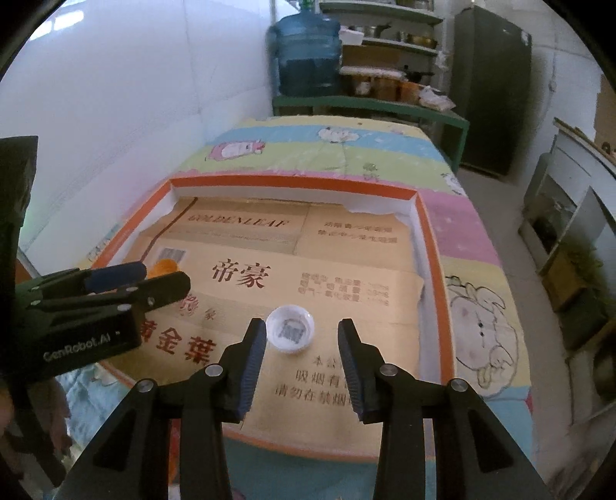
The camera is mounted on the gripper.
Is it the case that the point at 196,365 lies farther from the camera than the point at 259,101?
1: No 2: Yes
1
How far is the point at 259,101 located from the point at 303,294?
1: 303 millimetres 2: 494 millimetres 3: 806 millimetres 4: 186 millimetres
3
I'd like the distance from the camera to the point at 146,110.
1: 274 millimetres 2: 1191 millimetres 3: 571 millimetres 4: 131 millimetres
1
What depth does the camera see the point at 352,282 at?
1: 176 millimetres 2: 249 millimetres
1
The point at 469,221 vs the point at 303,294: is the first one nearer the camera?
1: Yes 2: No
2
